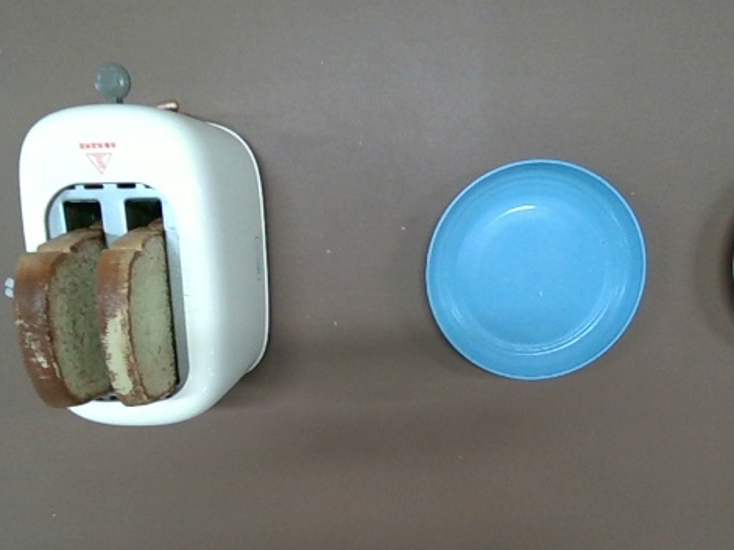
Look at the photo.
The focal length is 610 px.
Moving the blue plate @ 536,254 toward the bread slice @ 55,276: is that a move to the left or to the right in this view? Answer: Left.
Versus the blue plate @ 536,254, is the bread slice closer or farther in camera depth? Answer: Closer.
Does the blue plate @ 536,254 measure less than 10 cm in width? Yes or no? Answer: No.
